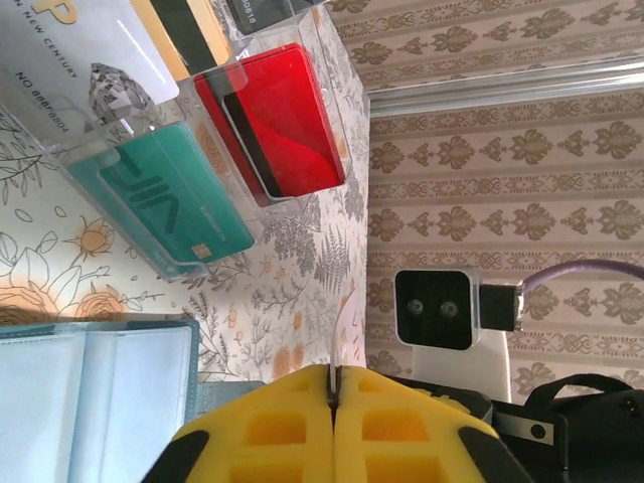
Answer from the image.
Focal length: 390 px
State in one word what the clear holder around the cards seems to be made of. Plastic
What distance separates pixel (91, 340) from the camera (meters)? About 0.174 m
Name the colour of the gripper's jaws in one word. Yellow
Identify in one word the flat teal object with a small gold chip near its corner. Card
